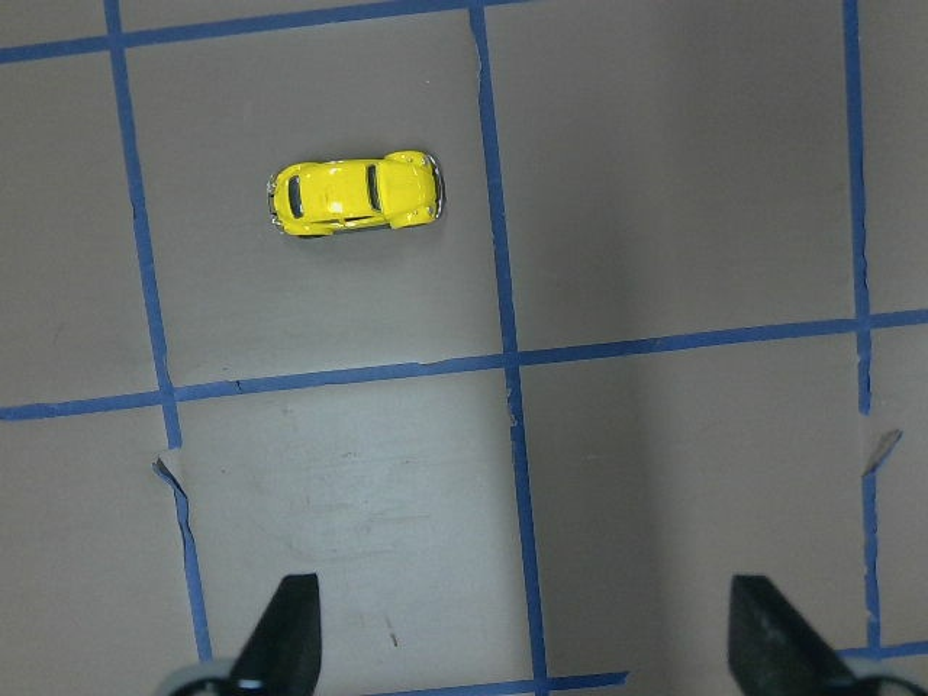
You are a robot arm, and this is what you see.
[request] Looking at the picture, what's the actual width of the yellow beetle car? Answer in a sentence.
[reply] The real-world width of the yellow beetle car is close to 4.4 cm.
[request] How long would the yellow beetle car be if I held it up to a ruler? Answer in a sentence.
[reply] Along its longest axis, the yellow beetle car measures 11.5 cm.
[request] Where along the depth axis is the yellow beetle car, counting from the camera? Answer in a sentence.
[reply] Judging by eye, the yellow beetle car is 42.6 cm from the camera.
